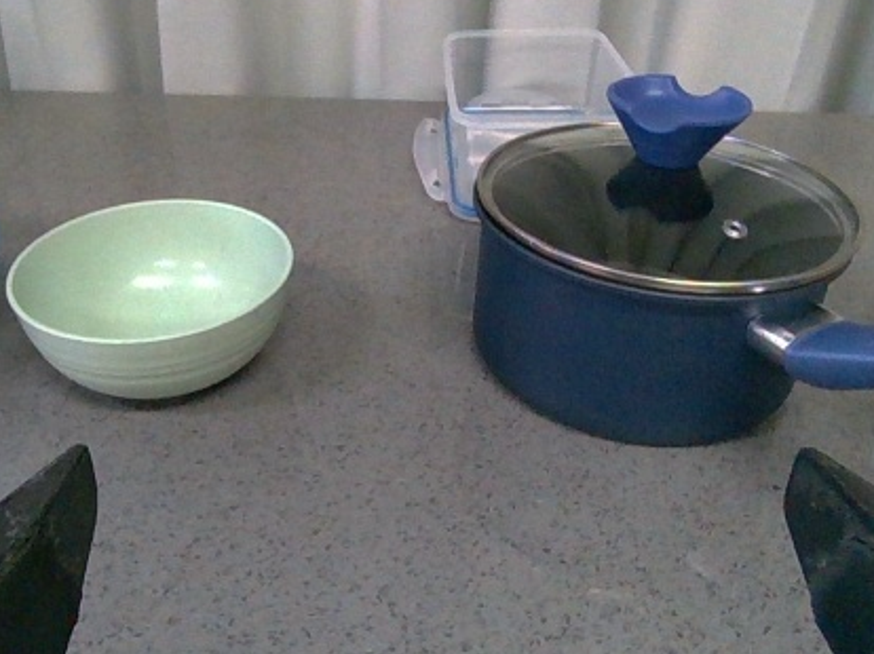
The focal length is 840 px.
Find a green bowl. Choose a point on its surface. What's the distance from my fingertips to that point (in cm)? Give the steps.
Where the fingertips would meet: at (422, 468), depth: about 10.0 cm
Green bowl: at (150, 300), depth: about 45.8 cm
Ahead = object depth - fingertip depth = 45.8 - 10.0 = 35.8 cm
Right of the fingertips: about -12.0 cm
Down from the fingertips: about -1.1 cm
Total distance = sqrt(ahead^2 + right^2 + down^2) = sqrt(35.8^2 + (-12.0)^2 + (-1.1)^2) = 37.8 cm
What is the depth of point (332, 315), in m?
0.467
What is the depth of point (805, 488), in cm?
9.7
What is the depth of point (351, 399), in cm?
40.4
